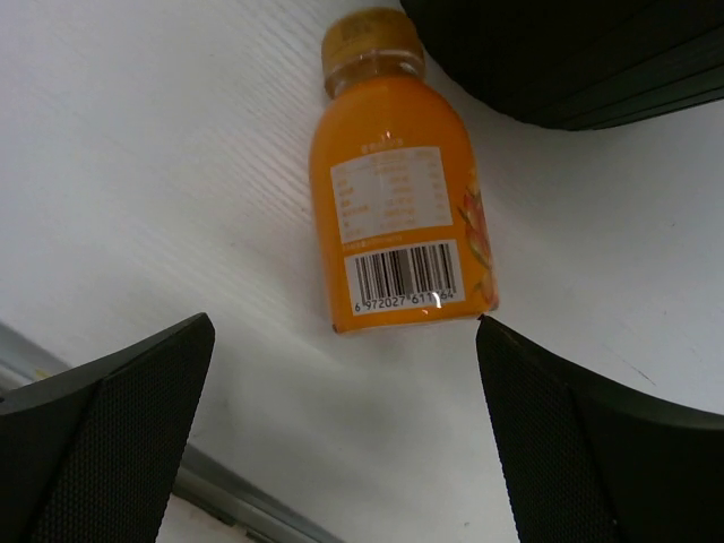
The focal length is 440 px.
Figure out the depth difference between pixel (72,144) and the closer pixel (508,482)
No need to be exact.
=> 3 inches.
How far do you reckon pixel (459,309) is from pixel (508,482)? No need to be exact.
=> 2 inches.
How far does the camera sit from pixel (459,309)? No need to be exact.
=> 5 inches.
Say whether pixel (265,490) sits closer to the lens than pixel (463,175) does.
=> No.
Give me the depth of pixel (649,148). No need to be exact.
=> 8 inches.
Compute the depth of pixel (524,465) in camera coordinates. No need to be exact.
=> 4 inches.
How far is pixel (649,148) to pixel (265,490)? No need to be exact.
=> 10 inches.
